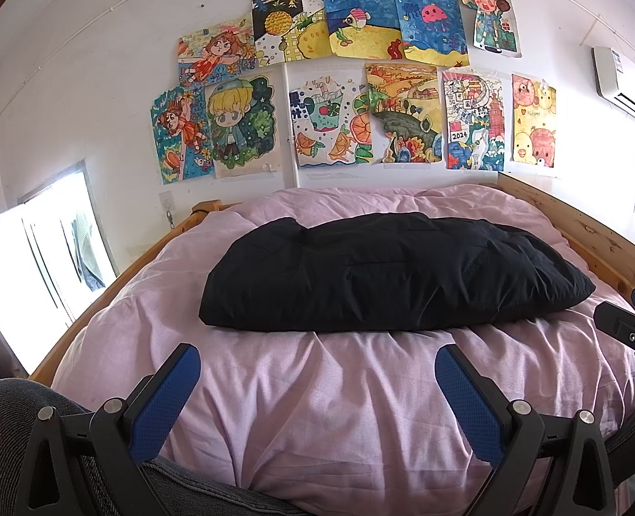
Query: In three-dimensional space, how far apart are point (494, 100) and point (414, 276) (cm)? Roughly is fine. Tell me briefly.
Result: Straight-line distance, point (494, 100) to point (414, 276): 94 cm.
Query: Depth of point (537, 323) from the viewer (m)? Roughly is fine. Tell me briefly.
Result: In this image, the depth of point (537, 323) is roughly 0.27 m.
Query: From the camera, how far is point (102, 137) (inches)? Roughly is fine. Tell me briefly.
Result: The estimated depth of point (102, 137) from the camera is 34 in.
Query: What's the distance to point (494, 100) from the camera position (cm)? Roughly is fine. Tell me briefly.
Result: Looking through the camera, point (494, 100) is about 75 cm away.
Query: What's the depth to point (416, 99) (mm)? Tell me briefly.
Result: The camera is separated from point (416, 99) by 791 mm.
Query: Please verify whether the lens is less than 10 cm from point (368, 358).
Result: no
